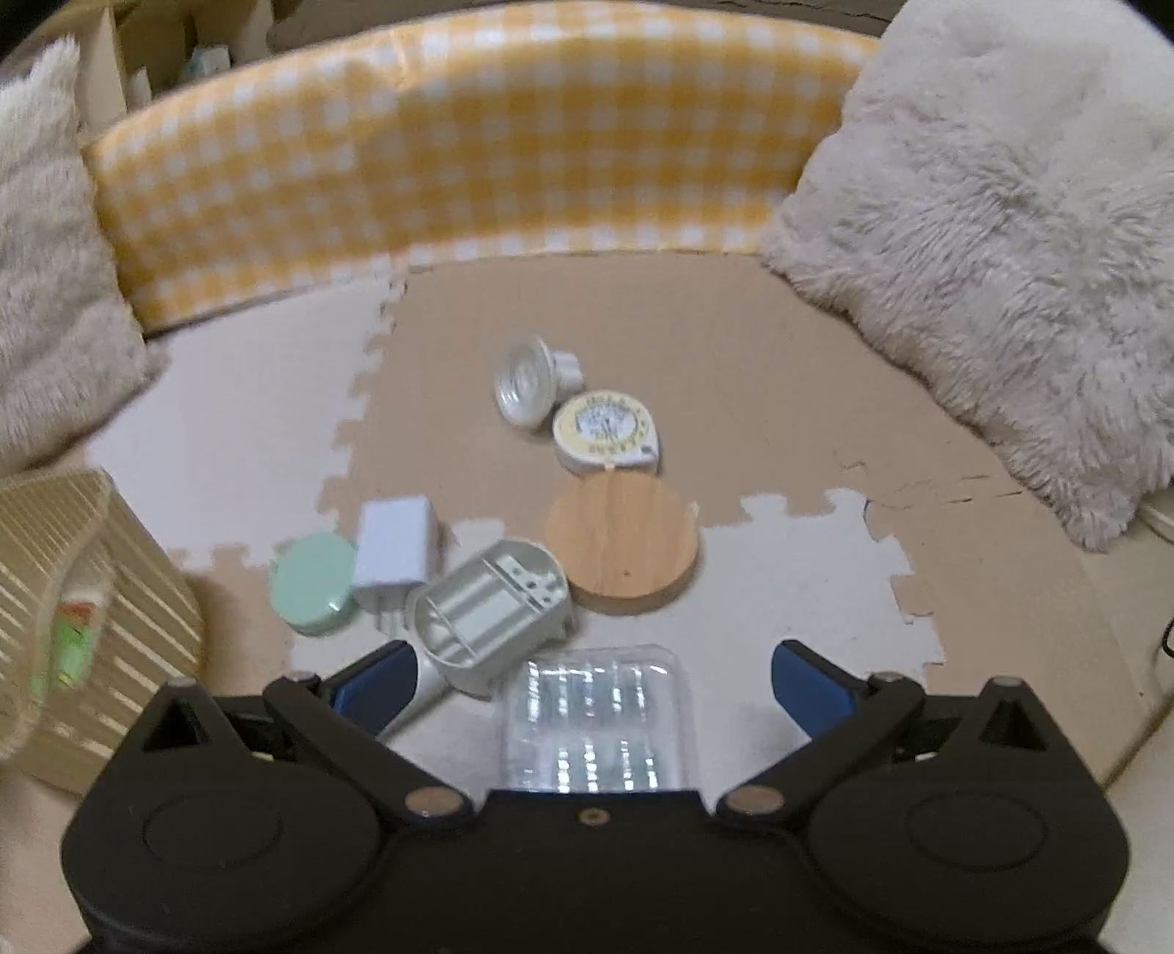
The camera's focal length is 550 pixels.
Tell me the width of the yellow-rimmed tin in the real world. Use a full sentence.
From the image, the width of the yellow-rimmed tin is estimated at 5.4 cm.
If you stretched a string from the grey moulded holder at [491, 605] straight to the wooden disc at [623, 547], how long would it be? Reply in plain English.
Straight-line distance, the grey moulded holder to the wooden disc: 6.0 cm.
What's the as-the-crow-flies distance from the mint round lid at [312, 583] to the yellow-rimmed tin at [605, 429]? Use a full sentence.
Measured point to point, the mint round lid and the yellow-rimmed tin are 16.3 cm apart.
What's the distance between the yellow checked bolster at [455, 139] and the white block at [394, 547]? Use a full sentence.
The estimated distance from the white block to the yellow checked bolster is 31.0 cm.
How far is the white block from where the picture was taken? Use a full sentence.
Measured from the camera, the white block is 22.6 cm away.
